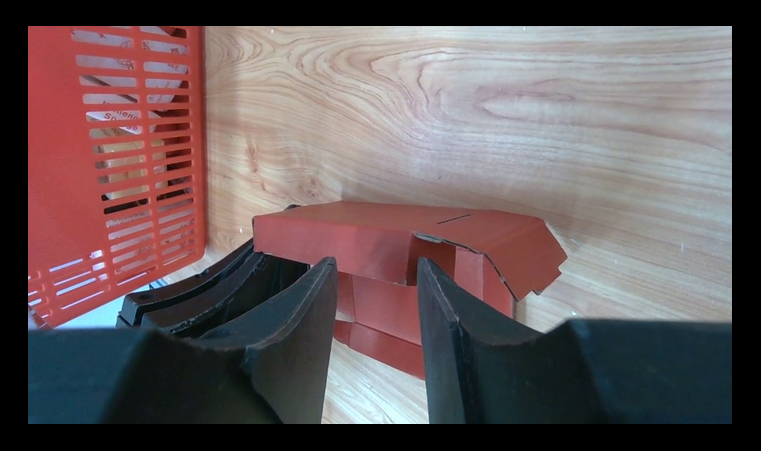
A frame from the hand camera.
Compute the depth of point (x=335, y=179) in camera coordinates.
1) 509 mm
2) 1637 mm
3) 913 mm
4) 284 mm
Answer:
4)
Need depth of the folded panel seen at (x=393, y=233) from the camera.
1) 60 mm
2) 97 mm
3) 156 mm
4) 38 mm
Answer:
3)
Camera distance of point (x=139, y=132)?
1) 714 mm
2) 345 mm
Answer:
2)
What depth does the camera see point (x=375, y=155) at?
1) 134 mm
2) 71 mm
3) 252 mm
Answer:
3)
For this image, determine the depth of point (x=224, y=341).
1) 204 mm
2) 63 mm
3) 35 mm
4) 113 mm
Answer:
2)
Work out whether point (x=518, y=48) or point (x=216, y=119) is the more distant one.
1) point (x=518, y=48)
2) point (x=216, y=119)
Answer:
2)
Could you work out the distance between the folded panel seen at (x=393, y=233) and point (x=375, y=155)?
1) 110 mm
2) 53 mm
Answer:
1)
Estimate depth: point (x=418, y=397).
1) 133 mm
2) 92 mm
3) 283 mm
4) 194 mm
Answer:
3)
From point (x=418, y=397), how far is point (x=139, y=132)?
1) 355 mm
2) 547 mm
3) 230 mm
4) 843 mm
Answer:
1)
